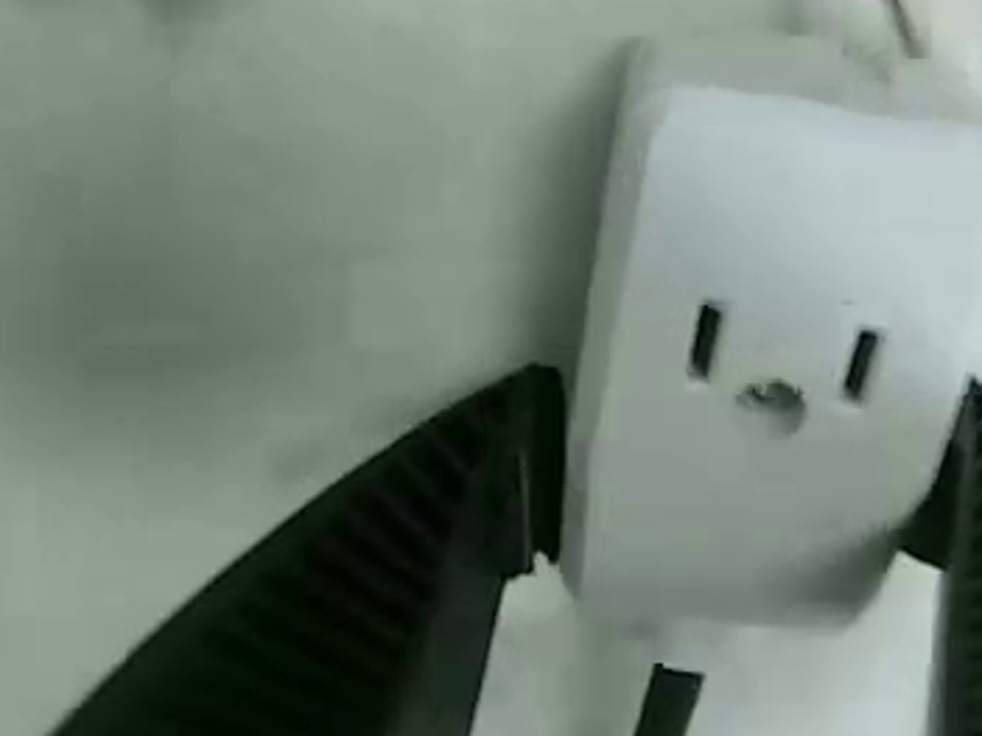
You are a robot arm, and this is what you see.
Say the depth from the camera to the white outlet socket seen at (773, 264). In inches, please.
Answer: 4.0 in
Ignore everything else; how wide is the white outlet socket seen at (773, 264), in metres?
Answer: 0.032 m
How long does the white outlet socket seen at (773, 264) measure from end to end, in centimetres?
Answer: 5.3 cm
